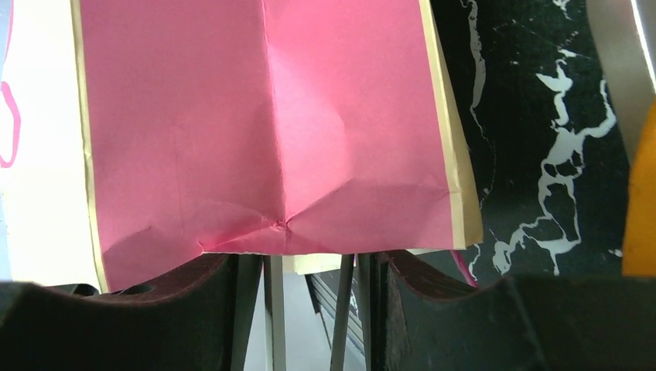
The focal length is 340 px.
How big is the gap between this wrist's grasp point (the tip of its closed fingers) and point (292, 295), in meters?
0.490

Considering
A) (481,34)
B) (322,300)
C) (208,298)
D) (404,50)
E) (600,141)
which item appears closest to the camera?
(208,298)

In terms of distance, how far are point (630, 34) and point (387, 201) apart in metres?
0.086

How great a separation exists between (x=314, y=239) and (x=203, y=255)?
3.4cm

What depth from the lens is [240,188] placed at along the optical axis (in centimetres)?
10.7

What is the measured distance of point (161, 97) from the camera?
4.00 inches

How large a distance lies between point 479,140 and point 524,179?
30mm

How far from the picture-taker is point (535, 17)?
0.417ft

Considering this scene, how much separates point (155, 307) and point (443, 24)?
0.174m

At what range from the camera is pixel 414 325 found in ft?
0.199

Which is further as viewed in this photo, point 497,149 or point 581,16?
point 497,149

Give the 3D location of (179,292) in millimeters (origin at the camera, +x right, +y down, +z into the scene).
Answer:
(-31, 21, 68)

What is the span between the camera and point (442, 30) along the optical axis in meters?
0.169

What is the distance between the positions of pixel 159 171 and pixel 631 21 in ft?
0.481

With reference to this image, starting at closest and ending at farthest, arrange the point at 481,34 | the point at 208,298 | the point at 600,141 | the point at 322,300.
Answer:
the point at 208,298 < the point at 600,141 < the point at 481,34 < the point at 322,300

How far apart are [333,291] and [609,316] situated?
0.493 meters

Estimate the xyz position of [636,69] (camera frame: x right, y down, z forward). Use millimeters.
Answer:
(90, -35, 97)

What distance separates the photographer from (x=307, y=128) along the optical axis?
10.6 cm

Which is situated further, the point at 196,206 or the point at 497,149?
the point at 497,149

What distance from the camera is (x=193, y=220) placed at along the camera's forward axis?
0.104 metres

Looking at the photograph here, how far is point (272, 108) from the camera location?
110 millimetres

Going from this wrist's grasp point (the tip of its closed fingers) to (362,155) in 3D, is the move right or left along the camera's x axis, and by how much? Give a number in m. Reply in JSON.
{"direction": "right", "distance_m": 0.018}

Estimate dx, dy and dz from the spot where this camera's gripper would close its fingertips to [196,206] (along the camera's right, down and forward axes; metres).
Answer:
(-0.033, -0.012, -0.045)

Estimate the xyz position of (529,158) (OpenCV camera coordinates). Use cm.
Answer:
(8.9, -1.4, 14.8)

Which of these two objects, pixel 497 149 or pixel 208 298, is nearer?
pixel 208 298

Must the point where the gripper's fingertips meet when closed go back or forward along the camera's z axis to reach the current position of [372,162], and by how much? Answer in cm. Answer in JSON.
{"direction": "back", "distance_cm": 4.9}

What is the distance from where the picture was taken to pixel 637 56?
97mm
